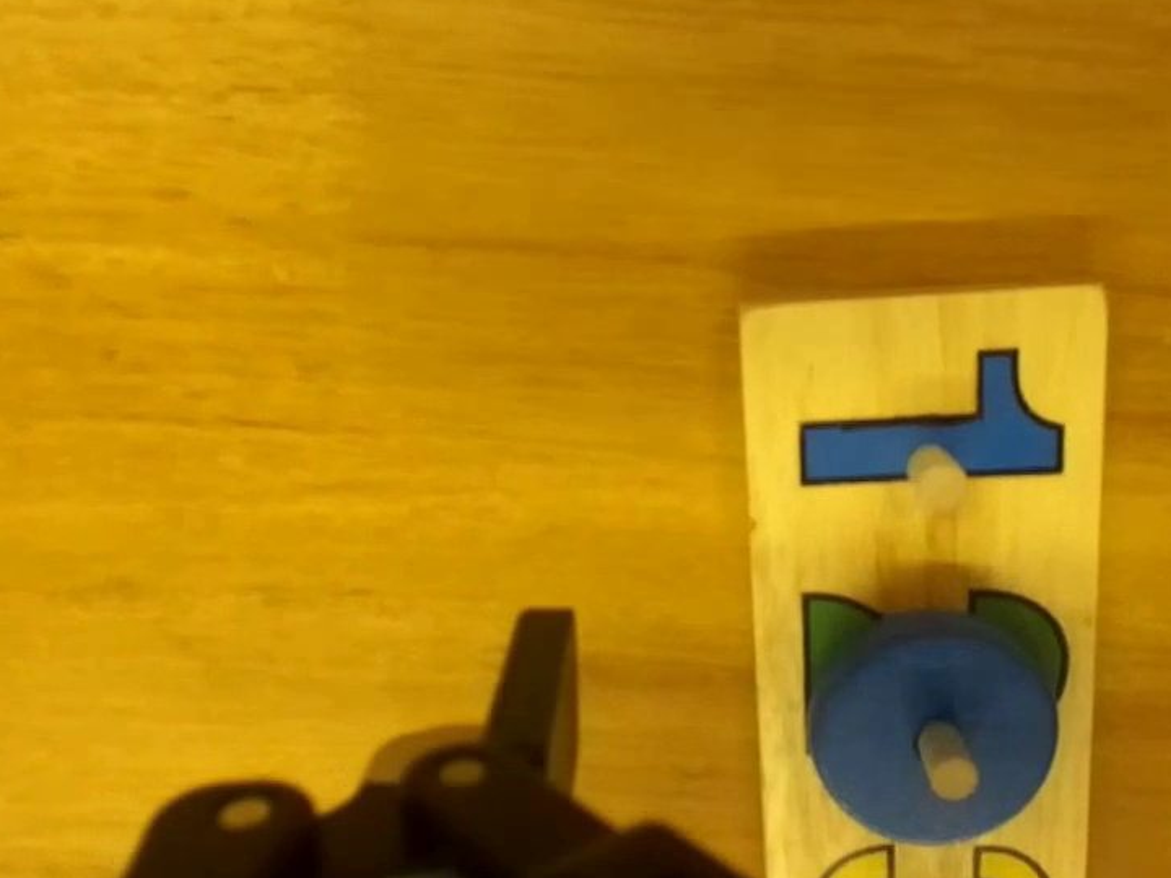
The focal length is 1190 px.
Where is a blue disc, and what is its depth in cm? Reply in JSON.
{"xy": [927, 670], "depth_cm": 18.4}
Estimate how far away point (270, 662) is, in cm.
20.5
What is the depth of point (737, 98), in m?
0.176
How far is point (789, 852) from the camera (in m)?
0.207
